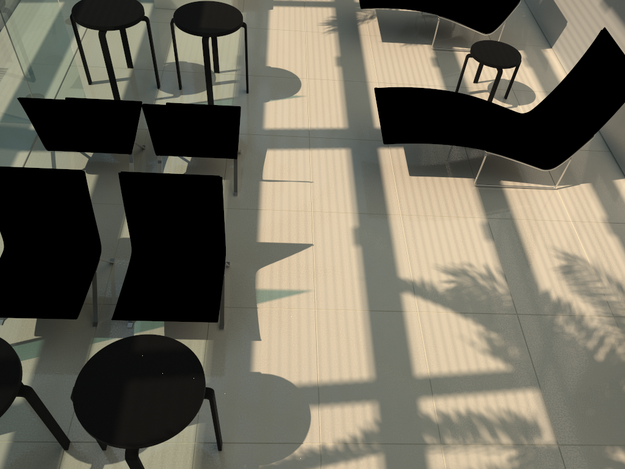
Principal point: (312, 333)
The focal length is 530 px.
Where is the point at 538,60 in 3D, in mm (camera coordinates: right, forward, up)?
(2897, 6835, 3510)

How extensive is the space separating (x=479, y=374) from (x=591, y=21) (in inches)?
202

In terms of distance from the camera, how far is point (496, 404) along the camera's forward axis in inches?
150

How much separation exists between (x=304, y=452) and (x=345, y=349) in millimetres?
884

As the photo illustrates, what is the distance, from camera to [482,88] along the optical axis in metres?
6.32

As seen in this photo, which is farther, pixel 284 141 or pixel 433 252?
pixel 284 141

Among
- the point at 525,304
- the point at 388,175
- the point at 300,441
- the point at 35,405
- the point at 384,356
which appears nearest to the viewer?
the point at 35,405

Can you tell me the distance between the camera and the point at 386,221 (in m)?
4.85

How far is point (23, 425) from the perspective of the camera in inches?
136

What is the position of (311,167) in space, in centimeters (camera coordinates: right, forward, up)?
(-1, 523, 163)

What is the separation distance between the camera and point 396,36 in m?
6.93

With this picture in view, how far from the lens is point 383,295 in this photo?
14.2 ft

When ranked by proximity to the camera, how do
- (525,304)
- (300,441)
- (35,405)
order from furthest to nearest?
(525,304)
(300,441)
(35,405)

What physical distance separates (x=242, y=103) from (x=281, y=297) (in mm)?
2749

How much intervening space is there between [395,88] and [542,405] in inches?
135

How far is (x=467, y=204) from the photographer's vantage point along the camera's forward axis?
508 cm

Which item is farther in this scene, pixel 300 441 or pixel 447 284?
pixel 447 284

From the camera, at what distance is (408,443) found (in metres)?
3.59

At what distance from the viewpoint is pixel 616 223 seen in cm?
508

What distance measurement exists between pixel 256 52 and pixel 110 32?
1.79m

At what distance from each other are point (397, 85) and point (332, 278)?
317 centimetres

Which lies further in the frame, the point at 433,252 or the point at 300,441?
the point at 433,252

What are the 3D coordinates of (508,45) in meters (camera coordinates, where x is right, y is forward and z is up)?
(2.17, 5.92, 3.20)
